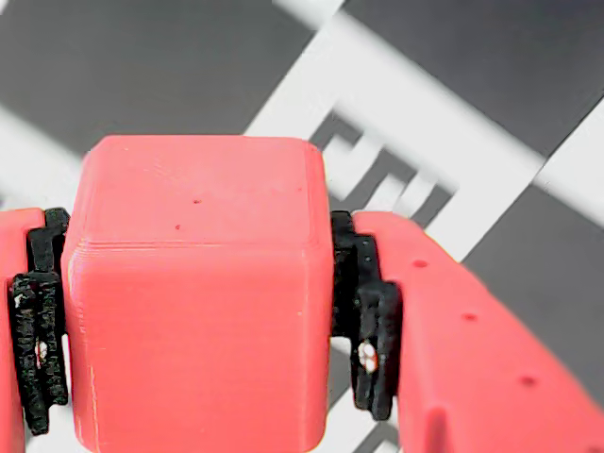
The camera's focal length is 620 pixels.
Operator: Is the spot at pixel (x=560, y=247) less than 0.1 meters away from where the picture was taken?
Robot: nope
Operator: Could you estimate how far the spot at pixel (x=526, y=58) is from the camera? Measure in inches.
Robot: 8 inches from the camera.
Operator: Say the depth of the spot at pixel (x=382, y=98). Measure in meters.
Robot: The depth is 0.21 meters.
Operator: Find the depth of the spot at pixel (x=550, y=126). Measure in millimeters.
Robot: Roughly 216 millimeters.
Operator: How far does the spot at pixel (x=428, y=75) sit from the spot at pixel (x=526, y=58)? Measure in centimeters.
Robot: About 3 centimeters apart.
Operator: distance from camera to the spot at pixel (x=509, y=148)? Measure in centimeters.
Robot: Close to 22 centimeters.
